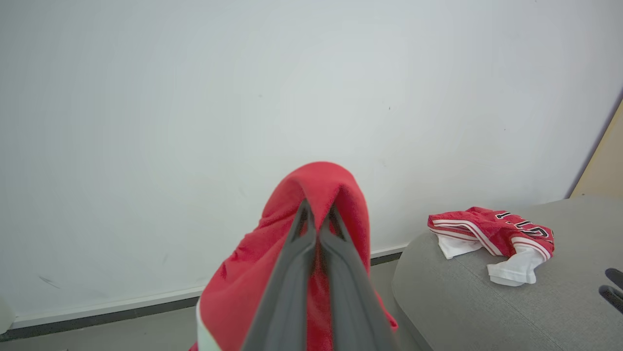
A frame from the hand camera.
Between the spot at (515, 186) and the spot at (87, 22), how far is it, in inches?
~59.5 in
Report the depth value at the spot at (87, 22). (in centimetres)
~38.7 cm
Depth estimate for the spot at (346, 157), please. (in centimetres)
~68.3 cm
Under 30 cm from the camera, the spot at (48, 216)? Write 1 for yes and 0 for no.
0
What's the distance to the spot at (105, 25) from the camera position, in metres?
~0.397 m
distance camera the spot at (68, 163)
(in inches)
~18.0 in
